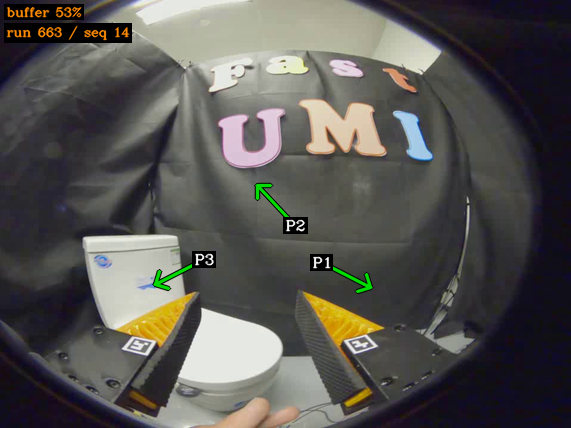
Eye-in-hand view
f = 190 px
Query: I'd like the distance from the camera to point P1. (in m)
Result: roughly 0.636 metres
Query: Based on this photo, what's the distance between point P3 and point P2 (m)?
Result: roughly 0.536 metres
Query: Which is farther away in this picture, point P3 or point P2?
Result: point P2
